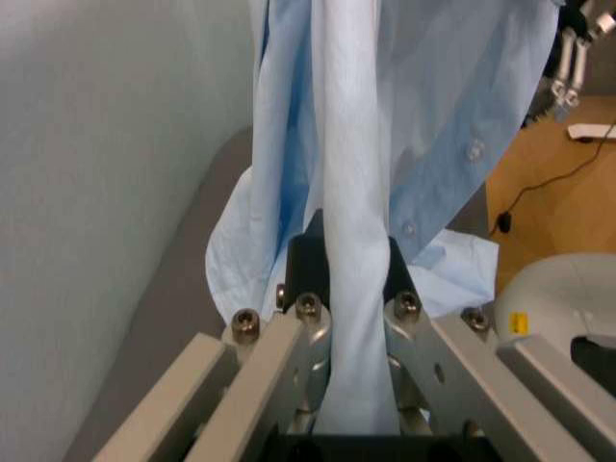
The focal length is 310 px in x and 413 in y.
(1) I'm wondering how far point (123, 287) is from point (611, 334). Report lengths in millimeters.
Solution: About 887 mm
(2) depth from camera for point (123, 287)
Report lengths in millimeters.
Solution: About 557 mm
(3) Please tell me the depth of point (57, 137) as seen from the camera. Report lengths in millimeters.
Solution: About 449 mm
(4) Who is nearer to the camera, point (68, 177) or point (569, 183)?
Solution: Point (68, 177)
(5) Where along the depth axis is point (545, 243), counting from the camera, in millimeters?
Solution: About 1007 mm
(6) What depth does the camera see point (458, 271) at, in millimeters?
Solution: About 386 mm
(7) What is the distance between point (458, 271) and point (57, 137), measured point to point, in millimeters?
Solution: About 574 mm
